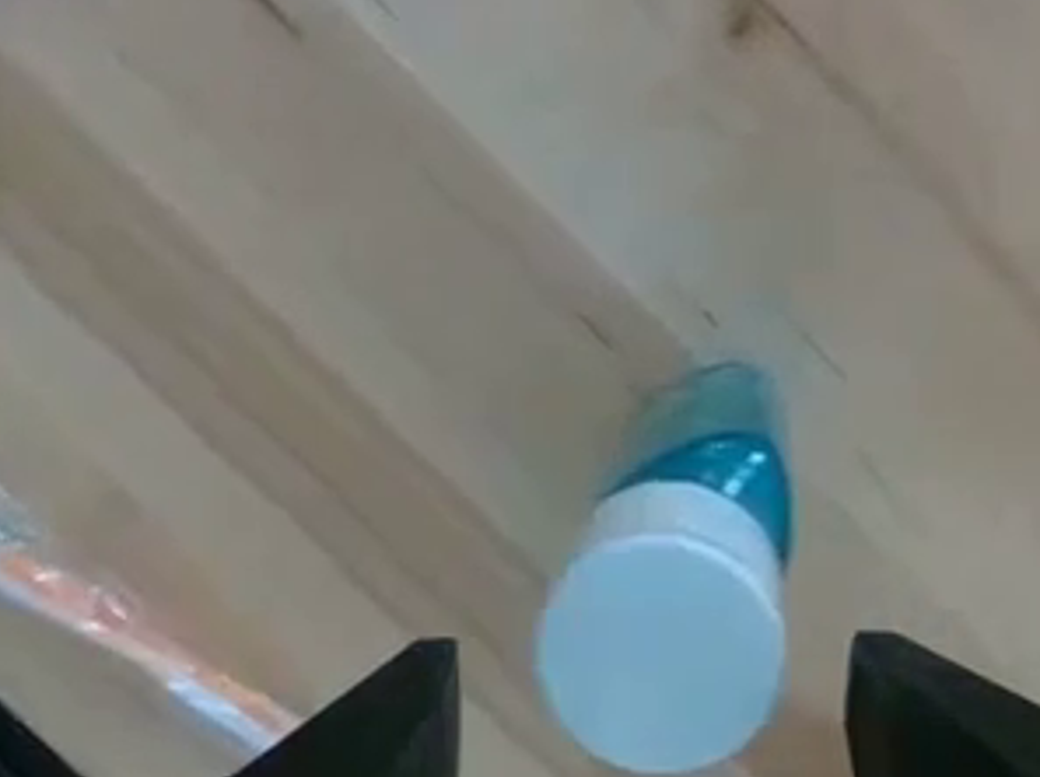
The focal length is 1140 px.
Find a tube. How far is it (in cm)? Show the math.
Location: (681, 600)
Opposite edges: (569, 560), (786, 574)
Apparent size = sqrt((786 - 569)^2 + (574 - 560)^2) = 217 px
True size ≈ 2.0 cm
Depth = focal length * true size / apparent size = 1140 * 2.0 / 217 = 10.5 cm
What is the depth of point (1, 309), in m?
0.197
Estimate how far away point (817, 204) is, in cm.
17.2
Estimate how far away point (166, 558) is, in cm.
20.4
